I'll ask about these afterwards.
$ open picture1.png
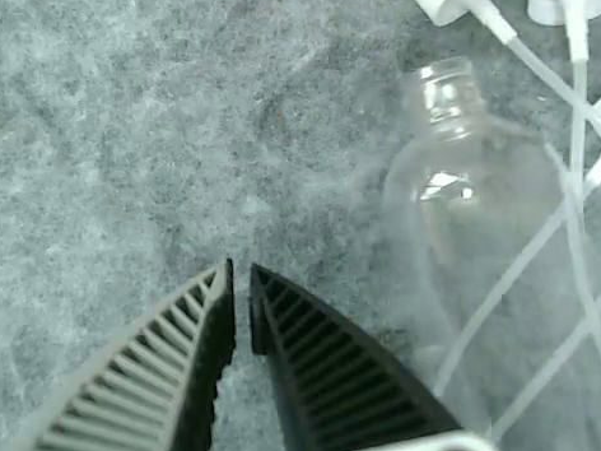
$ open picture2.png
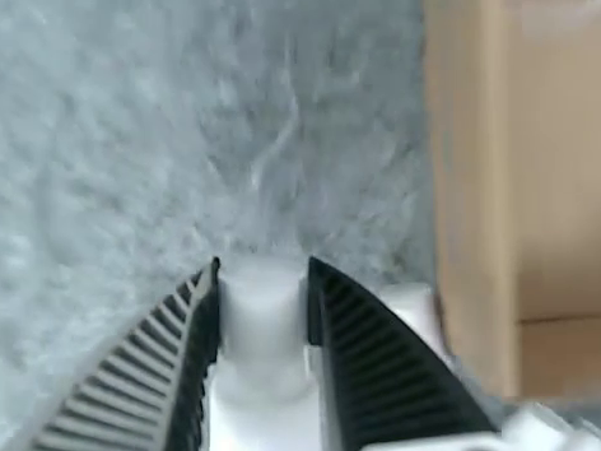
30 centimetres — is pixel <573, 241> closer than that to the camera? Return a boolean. True
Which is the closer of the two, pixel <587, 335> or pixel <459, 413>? Pixel <459, 413>.
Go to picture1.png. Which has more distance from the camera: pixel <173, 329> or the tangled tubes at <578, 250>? The tangled tubes at <578, 250>.
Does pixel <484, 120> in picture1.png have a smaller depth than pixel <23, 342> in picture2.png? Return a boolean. True
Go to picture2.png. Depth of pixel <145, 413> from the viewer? 9.0 centimetres.
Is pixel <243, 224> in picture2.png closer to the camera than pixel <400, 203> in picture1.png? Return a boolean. False
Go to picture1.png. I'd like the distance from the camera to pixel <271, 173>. 16.2 centimetres.
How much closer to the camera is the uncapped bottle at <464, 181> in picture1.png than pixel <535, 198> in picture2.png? 4.9 centimetres.
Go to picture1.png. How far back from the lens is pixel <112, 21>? 17.1 centimetres.
